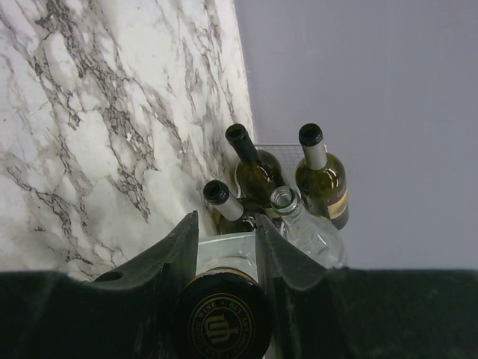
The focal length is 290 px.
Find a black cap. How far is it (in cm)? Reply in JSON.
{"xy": [311, 136], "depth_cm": 35.1}
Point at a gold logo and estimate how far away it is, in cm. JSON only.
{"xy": [221, 321], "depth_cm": 8.4}
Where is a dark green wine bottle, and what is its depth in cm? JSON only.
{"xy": [237, 212], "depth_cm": 38.6}
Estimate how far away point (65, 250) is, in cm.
22.7
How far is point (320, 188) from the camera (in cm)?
42.7
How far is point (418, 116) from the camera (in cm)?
48.3
